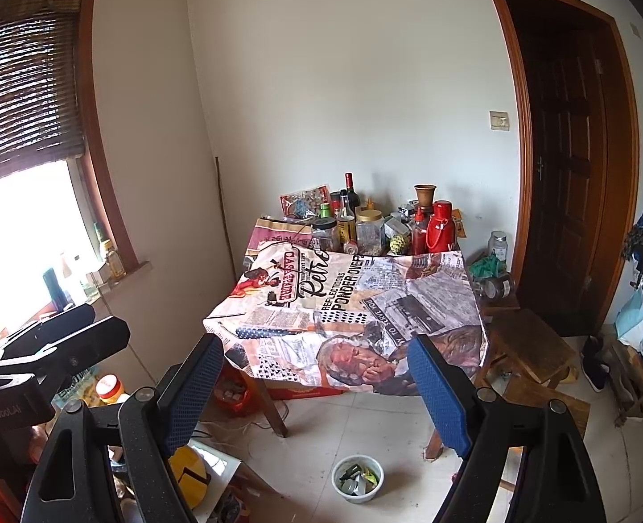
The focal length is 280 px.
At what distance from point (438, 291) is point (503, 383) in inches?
34.55

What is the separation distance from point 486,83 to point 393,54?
41.6 centimetres

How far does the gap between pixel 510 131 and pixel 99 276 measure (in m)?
1.72

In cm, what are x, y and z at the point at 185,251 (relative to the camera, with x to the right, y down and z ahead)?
(-65.3, -5.1, 120.7)

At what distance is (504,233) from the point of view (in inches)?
42.59

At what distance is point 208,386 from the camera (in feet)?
0.30

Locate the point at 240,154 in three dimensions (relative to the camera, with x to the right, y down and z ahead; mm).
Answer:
(-418, -559, 1315)

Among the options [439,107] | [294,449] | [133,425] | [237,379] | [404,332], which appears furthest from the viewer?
[237,379]

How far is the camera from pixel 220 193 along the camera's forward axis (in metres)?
1.45

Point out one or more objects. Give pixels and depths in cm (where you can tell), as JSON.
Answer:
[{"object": "dark blind", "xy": [18, 74]}, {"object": "small white bowl", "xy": [358, 479], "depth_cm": 77.1}, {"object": "pale tiled floor", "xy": [378, 422], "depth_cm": 111.4}]

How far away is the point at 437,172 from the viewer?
108.9 centimetres

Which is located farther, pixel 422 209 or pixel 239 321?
pixel 422 209

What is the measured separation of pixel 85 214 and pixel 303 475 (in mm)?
1387

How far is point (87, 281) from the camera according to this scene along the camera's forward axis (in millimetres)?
727

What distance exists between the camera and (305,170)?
126.7cm

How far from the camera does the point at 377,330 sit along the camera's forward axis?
635 mm

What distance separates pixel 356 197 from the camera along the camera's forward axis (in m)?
1.09

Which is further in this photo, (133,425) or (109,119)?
(109,119)
